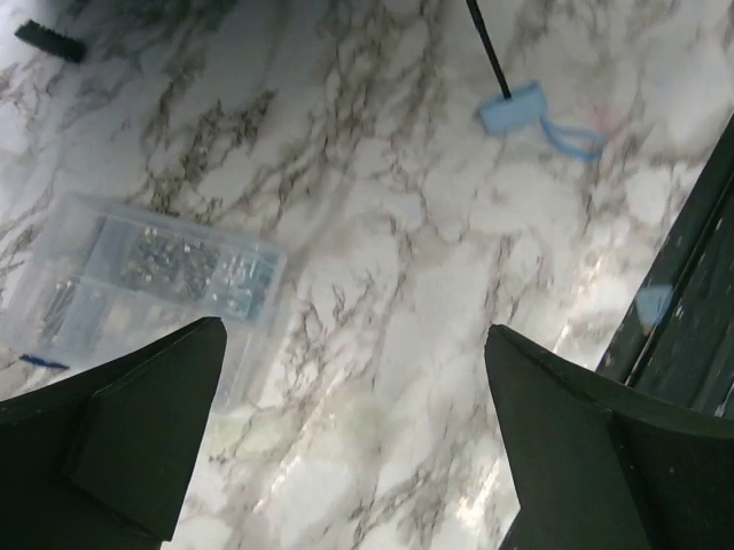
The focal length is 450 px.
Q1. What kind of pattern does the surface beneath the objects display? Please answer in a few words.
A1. Veined marble pattern

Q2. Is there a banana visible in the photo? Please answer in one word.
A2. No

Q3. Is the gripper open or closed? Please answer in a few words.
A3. The gripper is open.

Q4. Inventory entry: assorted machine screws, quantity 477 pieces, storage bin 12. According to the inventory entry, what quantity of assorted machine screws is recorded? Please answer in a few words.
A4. 477 pieces

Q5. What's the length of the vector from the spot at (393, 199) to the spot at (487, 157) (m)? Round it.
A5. Approximately 0.09 m

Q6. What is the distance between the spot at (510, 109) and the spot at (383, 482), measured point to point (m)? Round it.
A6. Approximately 0.33 m

